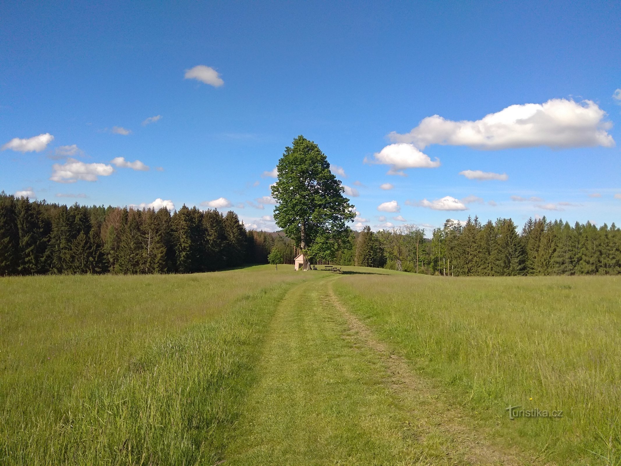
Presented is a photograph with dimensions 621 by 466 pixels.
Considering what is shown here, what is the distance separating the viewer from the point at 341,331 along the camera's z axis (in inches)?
387

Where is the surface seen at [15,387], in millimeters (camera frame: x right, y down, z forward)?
(-4641, 2435, 5164)

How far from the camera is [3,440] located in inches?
144

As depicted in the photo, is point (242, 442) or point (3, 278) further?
point (3, 278)

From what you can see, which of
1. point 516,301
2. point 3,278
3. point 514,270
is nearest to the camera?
point 516,301

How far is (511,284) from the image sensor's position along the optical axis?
69.3 ft

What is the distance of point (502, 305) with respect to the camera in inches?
479

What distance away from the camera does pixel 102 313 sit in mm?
11781

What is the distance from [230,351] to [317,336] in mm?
2676

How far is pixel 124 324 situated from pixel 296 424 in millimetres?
7788

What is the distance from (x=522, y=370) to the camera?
560cm

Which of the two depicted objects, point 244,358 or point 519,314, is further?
point 519,314

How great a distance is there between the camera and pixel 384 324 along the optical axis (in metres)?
10.2

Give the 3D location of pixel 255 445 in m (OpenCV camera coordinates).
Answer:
(-0.68, 2.61, 4.04)

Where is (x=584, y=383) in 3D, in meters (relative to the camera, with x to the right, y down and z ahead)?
(3.95, 2.18, 4.74)

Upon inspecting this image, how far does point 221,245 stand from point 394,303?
61.6 metres

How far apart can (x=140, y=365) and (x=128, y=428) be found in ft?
8.88

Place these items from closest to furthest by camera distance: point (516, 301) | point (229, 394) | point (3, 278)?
1. point (229, 394)
2. point (516, 301)
3. point (3, 278)

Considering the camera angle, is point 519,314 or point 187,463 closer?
point 187,463

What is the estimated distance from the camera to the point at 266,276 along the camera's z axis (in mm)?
30531

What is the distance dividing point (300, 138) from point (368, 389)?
1535 inches

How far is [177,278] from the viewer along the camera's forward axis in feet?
86.5

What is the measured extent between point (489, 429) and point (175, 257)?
61300 mm
